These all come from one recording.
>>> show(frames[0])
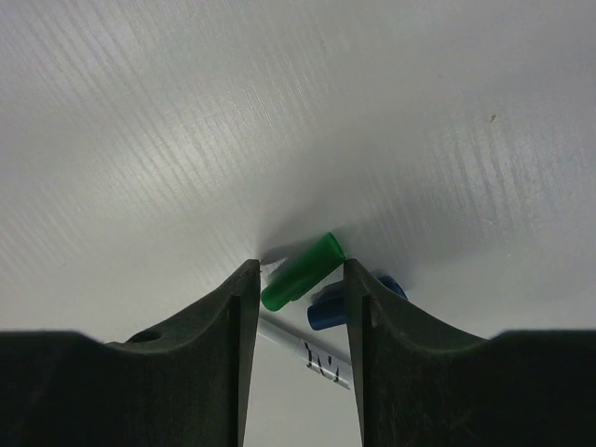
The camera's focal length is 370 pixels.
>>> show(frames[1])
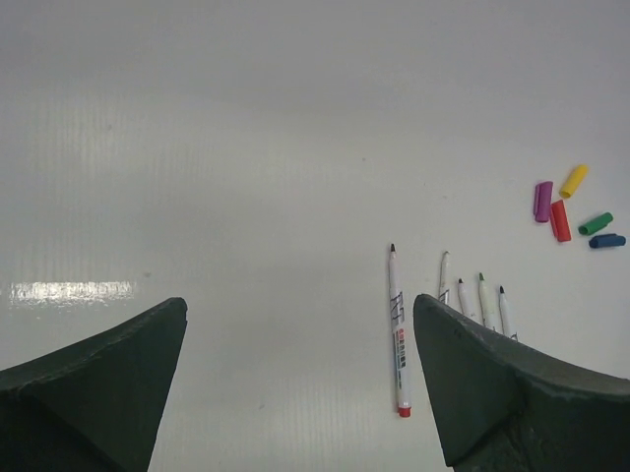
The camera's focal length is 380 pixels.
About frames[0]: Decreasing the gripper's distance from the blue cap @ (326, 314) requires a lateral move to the right.
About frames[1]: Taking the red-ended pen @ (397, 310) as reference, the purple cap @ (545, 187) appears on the right side in the photo.
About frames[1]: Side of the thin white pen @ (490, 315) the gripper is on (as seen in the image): left
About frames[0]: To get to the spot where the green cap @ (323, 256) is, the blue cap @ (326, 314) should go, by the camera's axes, 0.1in left, 0.9in up and 0.2in back.
